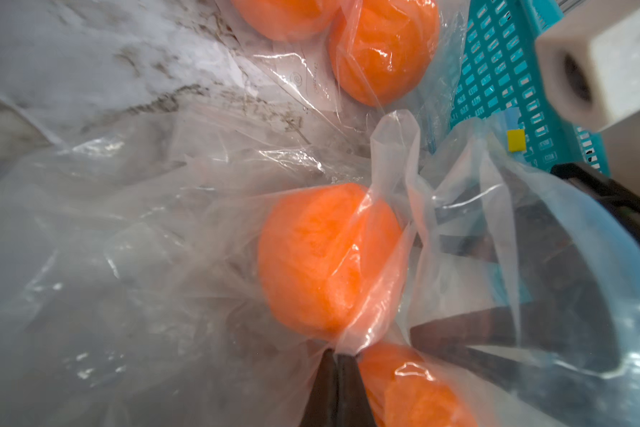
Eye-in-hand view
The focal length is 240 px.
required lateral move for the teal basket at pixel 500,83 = right
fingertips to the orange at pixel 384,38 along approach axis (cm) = 11.2
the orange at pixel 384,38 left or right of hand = right
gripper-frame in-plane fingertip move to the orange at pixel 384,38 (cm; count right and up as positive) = 2.6, 11.6
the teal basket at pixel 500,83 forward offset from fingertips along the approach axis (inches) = 6.9
